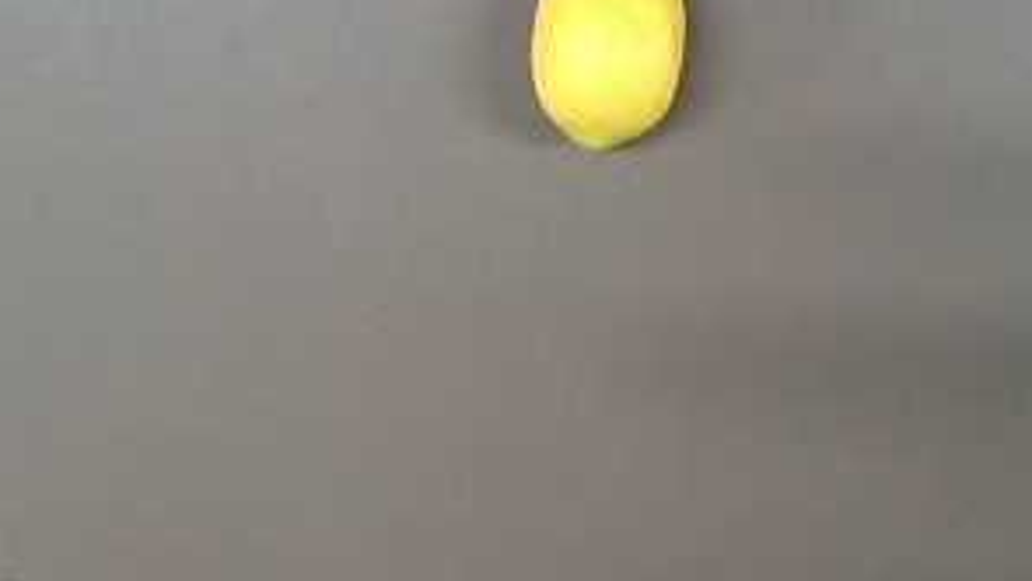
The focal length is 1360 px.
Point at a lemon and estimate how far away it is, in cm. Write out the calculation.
Pixel: (613, 5)
Opposite edges: (533, 36), (683, 36)
Size in the image = 683 - 533 = 150 px
Actual size ≈ 6.1 cm
Depth = focal length * actual size / size in the image = 1360 * 6.1 / 150 = 55.3 cm
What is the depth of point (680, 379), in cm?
61.2
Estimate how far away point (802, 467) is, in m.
0.614
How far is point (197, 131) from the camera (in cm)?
60.8
